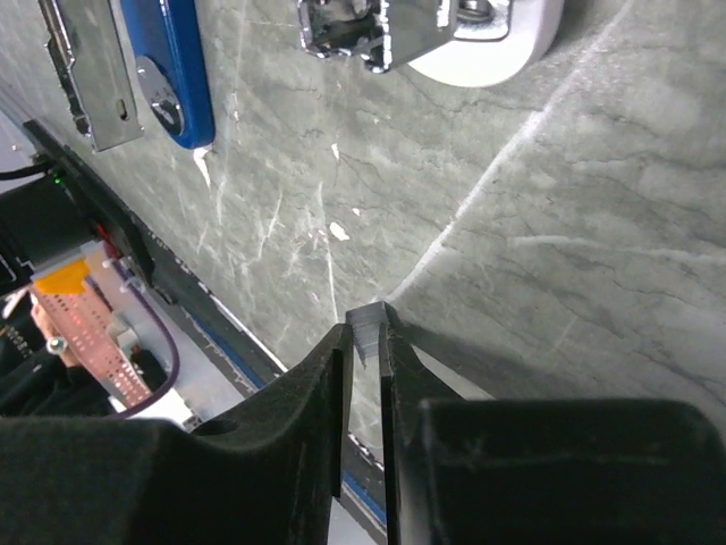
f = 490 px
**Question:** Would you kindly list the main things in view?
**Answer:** There is a black gripper, a small grey metal piece, a blue object with a grey button, a silver metal part, and a white and metal device on a grey marbled surface.

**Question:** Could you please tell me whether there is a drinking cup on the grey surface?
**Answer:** No, there isn't.

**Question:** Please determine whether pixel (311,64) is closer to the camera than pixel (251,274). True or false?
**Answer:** True

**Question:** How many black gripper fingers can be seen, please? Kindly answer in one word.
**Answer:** Two

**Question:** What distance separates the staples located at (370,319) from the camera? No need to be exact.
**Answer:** 16 centimetres

